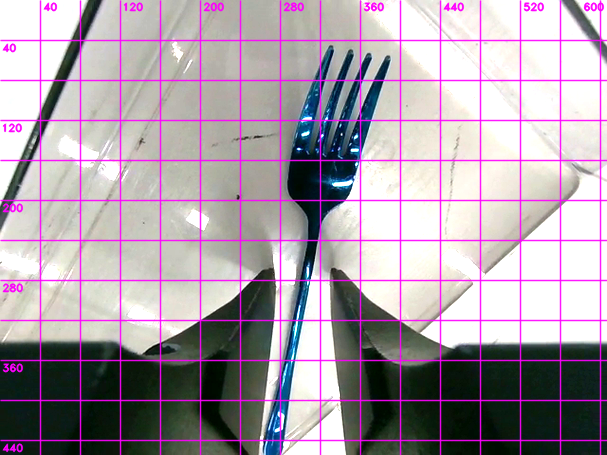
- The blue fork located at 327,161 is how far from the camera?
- 5.0 in
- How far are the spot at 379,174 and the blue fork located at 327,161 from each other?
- 0.9 in
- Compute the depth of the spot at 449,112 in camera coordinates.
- 5.0 in
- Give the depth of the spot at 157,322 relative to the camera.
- 6.3 in
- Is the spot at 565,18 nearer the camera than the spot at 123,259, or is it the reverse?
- the spot at 565,18
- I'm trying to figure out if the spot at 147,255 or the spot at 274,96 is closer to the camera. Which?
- the spot at 274,96
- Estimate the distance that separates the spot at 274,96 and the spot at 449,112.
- 2.3 in
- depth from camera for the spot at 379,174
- 5.3 in
